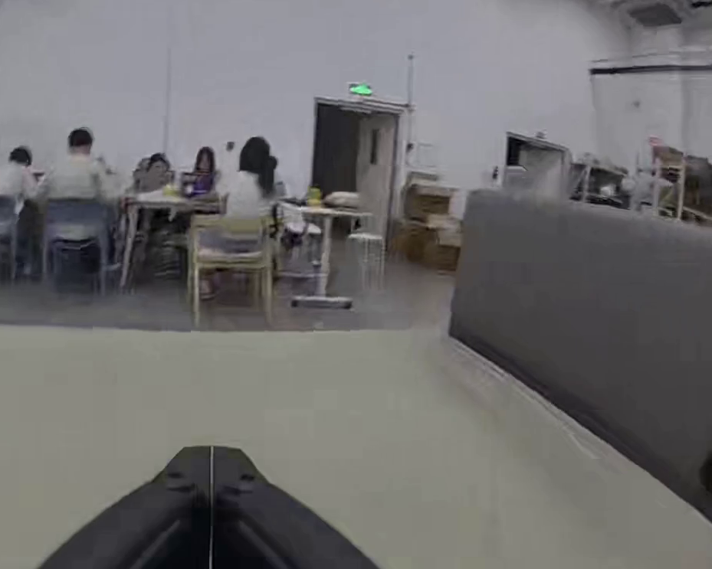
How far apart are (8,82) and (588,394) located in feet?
21.899

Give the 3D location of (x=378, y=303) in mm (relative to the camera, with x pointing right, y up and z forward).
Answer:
(196, -164, 3801)

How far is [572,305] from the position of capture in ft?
3.514

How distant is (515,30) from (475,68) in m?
1.407

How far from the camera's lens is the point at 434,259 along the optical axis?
224.88 inches

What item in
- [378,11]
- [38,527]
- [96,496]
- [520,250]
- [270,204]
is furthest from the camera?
[378,11]

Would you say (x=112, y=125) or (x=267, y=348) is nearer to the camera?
(x=267, y=348)

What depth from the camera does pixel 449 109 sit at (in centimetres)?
689.4

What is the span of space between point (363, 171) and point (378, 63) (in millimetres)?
1848

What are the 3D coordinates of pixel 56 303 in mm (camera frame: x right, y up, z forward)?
(-2149, -164, 2634)

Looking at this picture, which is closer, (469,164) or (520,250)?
(520,250)

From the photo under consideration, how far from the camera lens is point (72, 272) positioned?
3235 mm

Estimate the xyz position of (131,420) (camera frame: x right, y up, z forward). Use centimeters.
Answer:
(-43.8, -28.7, 77.2)

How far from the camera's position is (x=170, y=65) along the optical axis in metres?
4.991

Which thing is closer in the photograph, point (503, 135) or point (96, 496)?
point (96, 496)

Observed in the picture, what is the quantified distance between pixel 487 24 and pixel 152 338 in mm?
7982

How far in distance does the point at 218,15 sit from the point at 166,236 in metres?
3.357

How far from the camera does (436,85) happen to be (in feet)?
21.934

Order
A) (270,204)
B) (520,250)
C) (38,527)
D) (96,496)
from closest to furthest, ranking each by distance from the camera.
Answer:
(38,527) → (96,496) → (520,250) → (270,204)

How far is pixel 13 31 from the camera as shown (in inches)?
153.66

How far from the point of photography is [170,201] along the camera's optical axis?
3.182 metres

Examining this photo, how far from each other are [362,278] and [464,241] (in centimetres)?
319.1

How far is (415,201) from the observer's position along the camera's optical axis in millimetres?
6417
